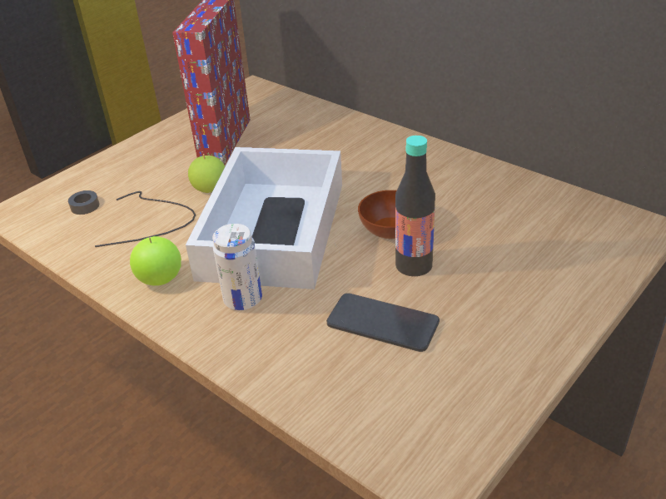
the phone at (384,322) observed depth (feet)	3.5
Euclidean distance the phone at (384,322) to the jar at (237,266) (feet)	0.8
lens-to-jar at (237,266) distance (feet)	3.5
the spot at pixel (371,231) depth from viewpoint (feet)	4.0
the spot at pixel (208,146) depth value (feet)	4.7
